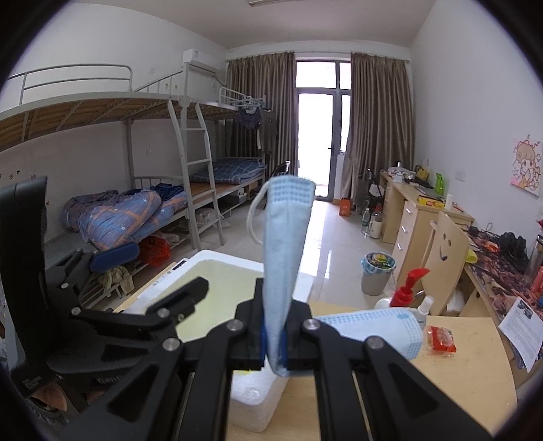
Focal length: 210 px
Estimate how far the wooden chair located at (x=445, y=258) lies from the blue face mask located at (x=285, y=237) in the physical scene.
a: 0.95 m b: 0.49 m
a
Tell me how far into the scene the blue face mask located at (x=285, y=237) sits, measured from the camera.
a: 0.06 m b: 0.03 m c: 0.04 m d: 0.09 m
d
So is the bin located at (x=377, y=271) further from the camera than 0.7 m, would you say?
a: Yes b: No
a
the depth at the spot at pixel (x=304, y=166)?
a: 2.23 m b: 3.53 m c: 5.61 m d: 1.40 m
b
